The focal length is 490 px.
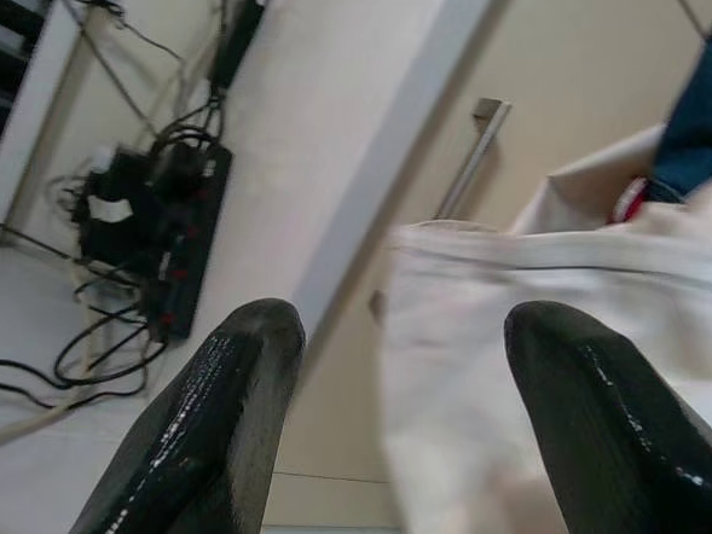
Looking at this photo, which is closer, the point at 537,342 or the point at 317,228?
the point at 537,342

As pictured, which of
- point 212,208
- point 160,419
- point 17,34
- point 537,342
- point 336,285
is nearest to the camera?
point 160,419

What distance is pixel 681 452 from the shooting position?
0.06 metres

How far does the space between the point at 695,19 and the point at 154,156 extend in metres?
0.61

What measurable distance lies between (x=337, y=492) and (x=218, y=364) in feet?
1.50

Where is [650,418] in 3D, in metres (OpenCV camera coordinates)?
(0.037, 0.019, 0.060)

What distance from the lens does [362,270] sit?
0.38 m

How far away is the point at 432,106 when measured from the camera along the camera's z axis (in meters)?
0.34

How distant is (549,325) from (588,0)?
14.84 inches

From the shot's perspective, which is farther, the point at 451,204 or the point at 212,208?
the point at 212,208

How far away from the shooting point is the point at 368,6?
0.44 metres

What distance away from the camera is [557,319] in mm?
84

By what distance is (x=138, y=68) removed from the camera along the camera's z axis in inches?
28.89

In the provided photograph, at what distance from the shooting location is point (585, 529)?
70 millimetres

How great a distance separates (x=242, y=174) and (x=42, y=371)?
0.954 ft

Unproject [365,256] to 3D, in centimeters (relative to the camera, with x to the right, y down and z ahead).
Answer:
(0.7, -0.7, 37.2)

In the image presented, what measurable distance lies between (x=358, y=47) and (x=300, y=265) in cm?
19.7

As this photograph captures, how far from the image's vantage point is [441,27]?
0.35m

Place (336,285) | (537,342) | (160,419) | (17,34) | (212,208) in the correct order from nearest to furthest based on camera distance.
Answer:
(160,419) < (537,342) < (336,285) < (212,208) < (17,34)

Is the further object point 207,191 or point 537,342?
point 207,191

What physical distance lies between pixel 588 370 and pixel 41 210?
87.1 centimetres

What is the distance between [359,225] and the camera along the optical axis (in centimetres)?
36.5

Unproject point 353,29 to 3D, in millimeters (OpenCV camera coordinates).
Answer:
(-2, -216, 449)
